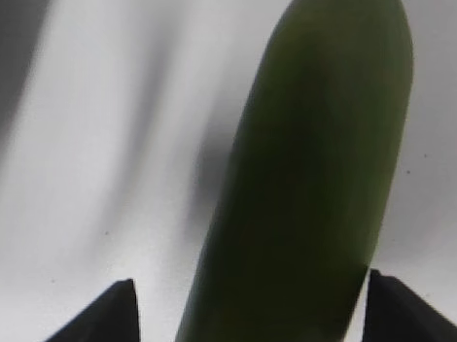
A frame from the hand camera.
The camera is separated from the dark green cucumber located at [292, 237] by 4 inches.
